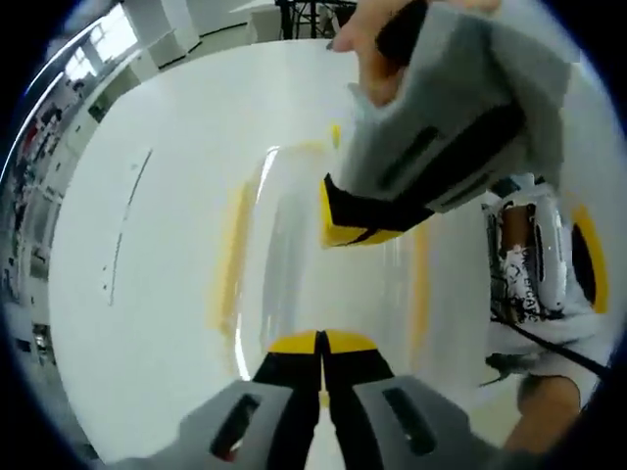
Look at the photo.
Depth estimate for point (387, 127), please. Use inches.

1.8 in

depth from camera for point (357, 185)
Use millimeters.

67 mm

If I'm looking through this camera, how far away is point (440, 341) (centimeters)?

18.8 cm

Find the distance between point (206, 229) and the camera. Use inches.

9.1 in

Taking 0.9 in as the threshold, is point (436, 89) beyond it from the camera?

yep

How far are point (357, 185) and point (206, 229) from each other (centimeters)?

22.4 cm

